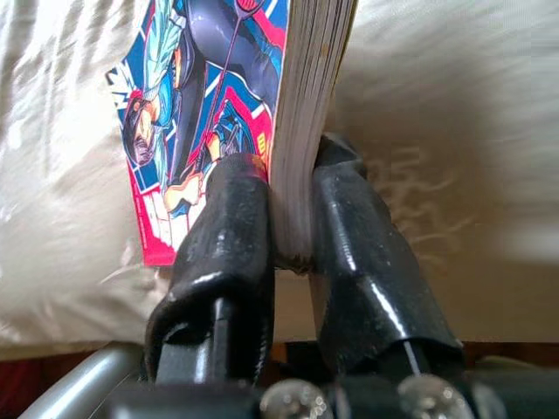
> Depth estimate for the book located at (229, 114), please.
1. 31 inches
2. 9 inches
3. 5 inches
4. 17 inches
3
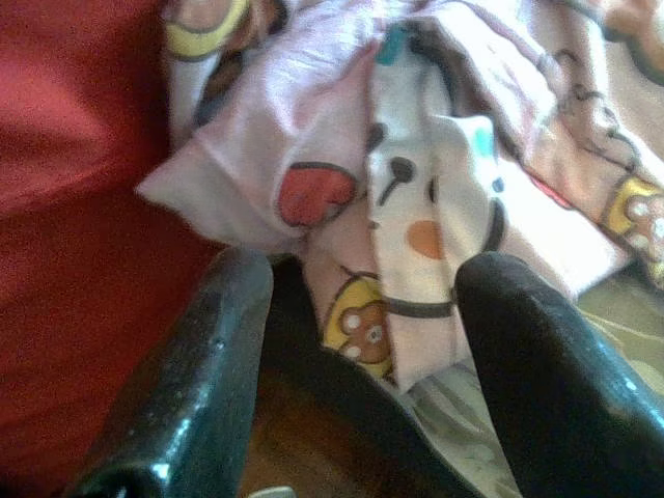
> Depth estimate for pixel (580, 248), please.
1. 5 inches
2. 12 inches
2
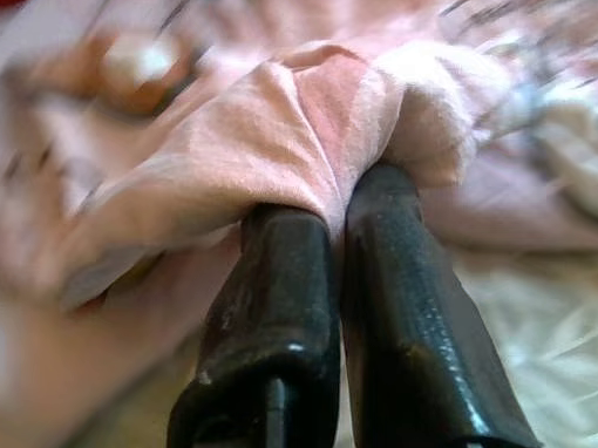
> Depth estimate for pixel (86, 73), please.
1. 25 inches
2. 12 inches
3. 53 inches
2
